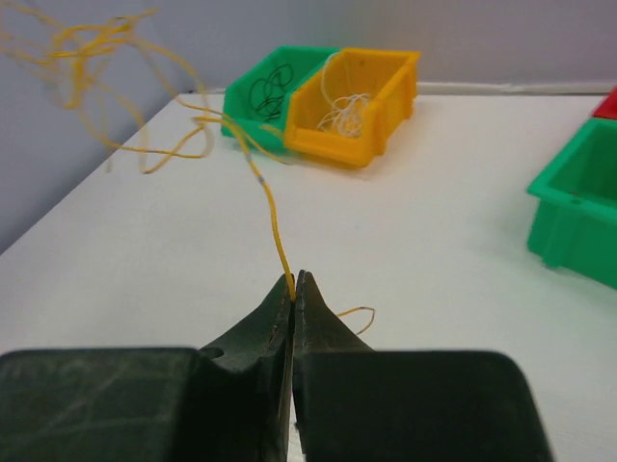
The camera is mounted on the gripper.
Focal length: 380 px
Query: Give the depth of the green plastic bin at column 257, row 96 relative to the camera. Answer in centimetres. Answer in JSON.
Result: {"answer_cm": 59.0}
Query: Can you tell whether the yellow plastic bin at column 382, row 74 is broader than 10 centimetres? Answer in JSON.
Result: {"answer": true}
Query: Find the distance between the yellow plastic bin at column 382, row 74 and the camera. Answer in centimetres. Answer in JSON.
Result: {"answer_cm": 54.1}
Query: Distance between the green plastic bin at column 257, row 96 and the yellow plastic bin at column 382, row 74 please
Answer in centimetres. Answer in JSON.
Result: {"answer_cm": 19.1}
